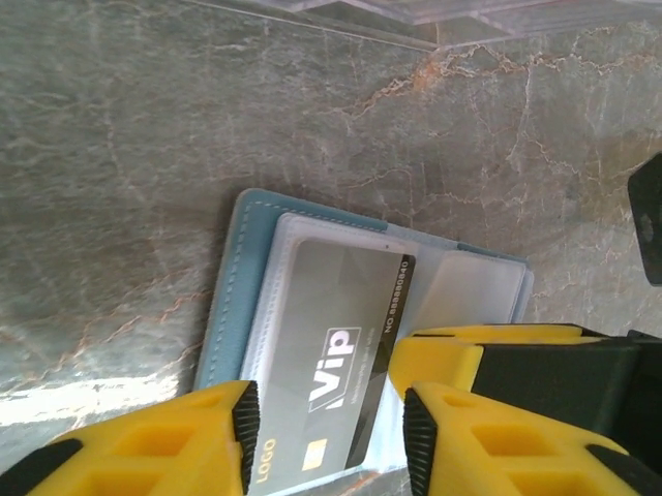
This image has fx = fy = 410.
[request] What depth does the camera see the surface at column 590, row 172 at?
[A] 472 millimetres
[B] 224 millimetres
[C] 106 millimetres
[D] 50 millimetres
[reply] B
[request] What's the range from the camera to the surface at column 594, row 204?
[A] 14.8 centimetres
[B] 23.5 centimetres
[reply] B
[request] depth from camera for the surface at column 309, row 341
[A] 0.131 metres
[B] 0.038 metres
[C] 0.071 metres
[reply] A
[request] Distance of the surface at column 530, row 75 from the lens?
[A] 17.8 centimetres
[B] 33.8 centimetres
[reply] A
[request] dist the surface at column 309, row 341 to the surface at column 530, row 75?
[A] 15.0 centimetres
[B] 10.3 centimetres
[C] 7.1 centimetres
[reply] A
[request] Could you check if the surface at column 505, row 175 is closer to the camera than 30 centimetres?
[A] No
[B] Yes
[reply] B
